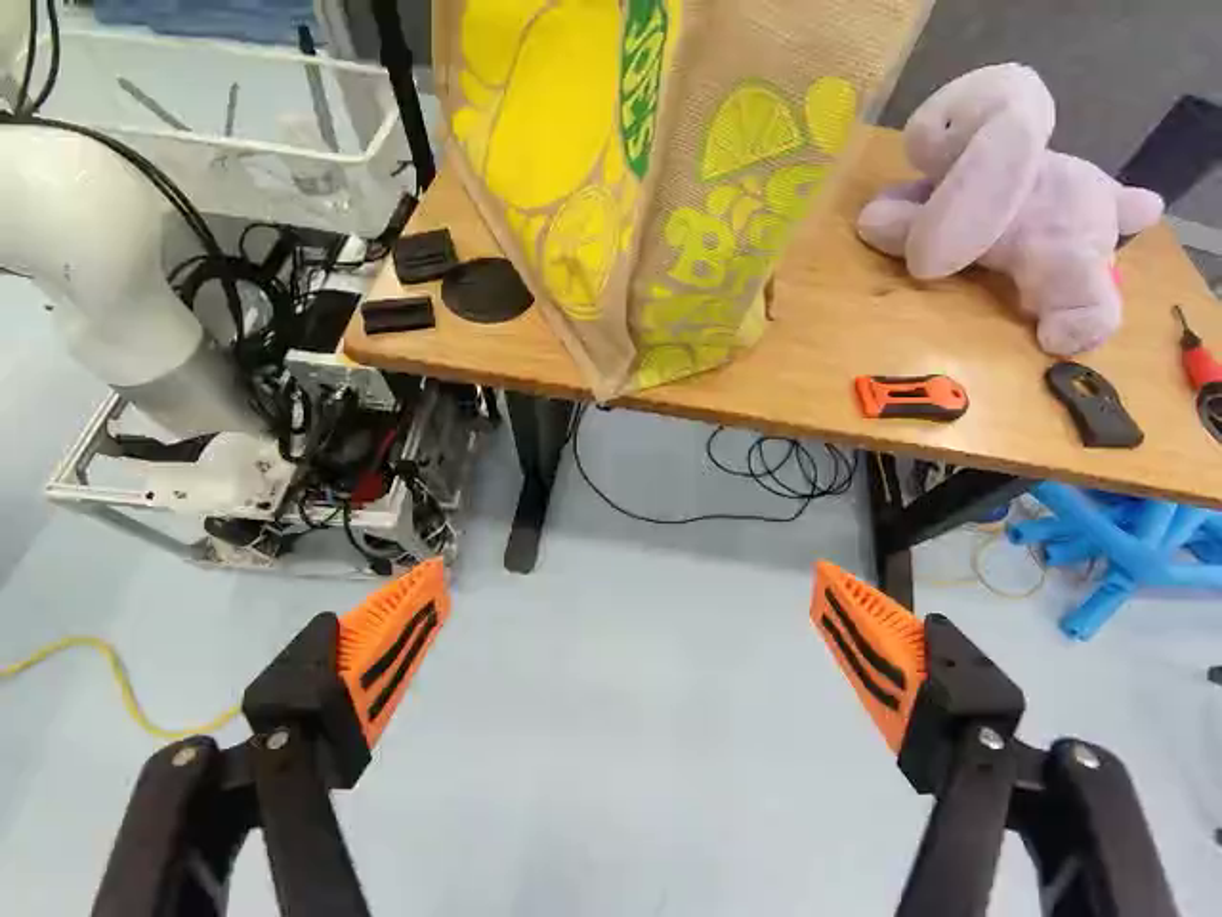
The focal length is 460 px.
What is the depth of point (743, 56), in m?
0.210
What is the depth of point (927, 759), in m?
0.112
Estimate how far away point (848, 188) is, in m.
0.628
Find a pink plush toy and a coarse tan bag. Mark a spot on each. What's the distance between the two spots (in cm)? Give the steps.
Pink plush toy: at (1012, 205), depth ≈ 44.5 cm
Coarse tan bag: at (680, 186), depth ≈ 26.6 cm
Difference in the image plane ≈ 36.7 cm
Depth difference = 44.5 - 26.6 = 17.9 cm
Distance = sqrt(difference in the image plane^2 + depth difference^2) = sqrt(36.7^2 + 17.9^2) = 40.8 cm
